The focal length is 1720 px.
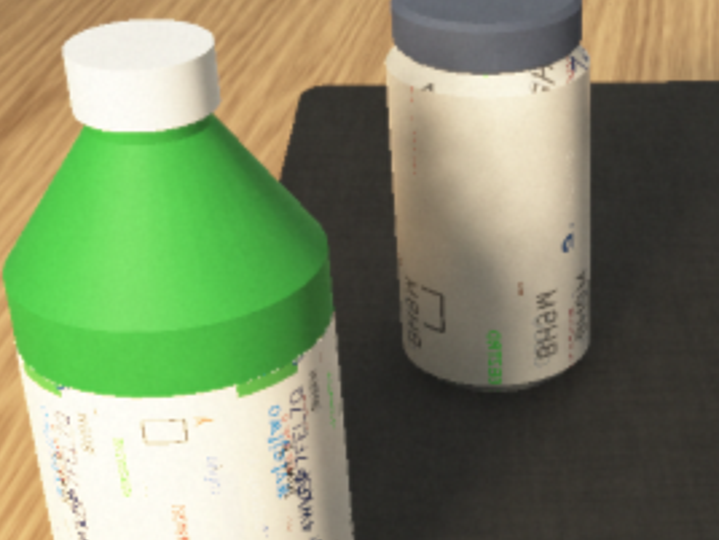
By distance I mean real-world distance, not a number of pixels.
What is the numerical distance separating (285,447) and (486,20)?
0.517 ft

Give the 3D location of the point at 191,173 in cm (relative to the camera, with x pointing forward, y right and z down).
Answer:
(36.6, -3.4, -2.0)

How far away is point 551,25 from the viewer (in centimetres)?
48.7

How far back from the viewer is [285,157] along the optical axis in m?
0.710

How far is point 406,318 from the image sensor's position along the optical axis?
1.786ft

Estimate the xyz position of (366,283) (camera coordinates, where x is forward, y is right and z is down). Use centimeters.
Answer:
(61.0, 0.2, 0.5)

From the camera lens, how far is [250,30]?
2.780 feet

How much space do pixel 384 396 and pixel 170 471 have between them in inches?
6.82

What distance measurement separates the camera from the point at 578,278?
1.736ft

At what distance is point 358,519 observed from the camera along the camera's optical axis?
0.485m

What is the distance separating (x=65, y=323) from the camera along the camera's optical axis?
1.199ft

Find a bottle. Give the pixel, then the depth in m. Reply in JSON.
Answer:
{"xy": [183, 401], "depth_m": 0.368}

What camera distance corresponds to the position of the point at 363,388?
0.548 m

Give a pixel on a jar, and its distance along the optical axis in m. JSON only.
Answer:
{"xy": [492, 175], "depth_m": 0.499}
